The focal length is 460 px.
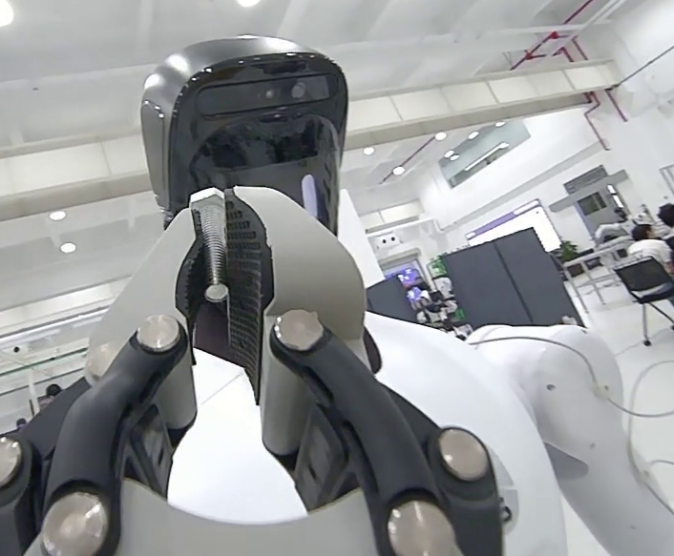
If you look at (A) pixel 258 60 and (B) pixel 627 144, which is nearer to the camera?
(A) pixel 258 60

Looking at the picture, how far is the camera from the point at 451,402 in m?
0.339

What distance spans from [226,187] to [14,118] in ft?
16.784

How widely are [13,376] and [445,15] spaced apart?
23.292 ft

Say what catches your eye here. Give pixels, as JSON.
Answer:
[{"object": "threaded bolt", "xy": [210, 239]}]

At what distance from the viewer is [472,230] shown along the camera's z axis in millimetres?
6935

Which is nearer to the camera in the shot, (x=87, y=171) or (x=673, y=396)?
(x=673, y=396)

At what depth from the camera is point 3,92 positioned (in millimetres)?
3674

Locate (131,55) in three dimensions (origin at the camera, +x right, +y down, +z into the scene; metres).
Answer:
(-2.069, -2.214, 4.068)

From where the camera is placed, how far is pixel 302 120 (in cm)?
33.7

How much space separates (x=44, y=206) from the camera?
428.9cm

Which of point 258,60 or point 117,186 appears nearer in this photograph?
point 258,60

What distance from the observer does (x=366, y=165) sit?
673.4cm

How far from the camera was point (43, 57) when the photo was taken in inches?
143.13

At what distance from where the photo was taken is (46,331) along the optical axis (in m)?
5.624

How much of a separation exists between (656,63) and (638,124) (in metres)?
0.858

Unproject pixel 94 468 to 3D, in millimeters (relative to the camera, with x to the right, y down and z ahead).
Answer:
(-34, 27, 63)

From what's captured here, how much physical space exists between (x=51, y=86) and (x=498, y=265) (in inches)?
179.43
